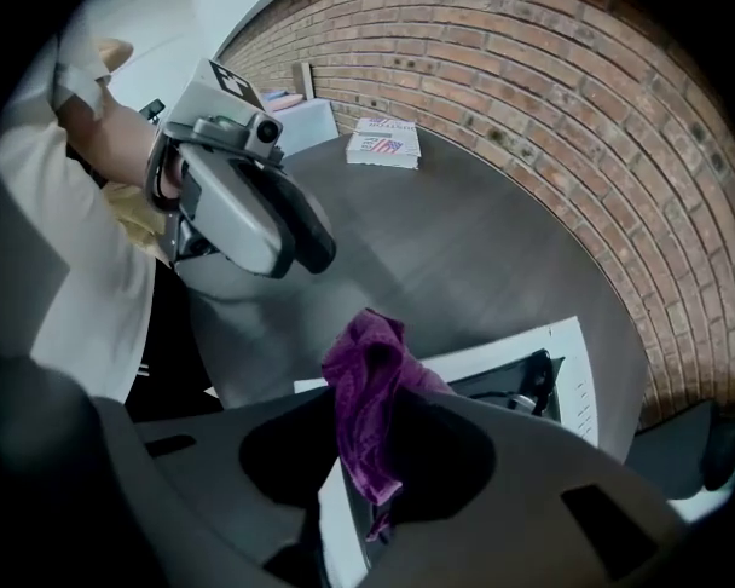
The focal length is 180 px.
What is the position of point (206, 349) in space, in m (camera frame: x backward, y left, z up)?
(-0.216, 0.243, -0.083)

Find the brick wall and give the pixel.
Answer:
(562,122)

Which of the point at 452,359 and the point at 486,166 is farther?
the point at 486,166

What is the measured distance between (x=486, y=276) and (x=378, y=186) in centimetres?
26.9

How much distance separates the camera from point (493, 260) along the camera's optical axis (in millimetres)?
280

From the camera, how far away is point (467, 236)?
0.298 meters

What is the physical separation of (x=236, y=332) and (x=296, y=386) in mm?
165

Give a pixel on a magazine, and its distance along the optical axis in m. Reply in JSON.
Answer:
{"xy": [387, 144], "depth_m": 0.364}

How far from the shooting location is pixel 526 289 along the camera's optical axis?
0.259 m

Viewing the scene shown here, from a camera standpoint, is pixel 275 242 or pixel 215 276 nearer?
pixel 275 242

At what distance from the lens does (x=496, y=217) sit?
32.4 cm

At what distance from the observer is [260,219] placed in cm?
6.9

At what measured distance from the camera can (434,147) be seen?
43.4 cm

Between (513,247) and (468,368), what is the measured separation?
0.297 metres

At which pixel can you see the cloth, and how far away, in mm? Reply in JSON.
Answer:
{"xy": [372, 379], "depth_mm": 81}

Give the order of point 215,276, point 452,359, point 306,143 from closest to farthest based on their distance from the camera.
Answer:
point 452,359, point 215,276, point 306,143

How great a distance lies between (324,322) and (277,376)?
9.4 centimetres

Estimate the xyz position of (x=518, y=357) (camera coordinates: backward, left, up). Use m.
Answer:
(-0.136, -0.140, -0.059)

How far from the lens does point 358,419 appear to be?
0.074m

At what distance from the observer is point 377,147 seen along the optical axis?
1.173 feet
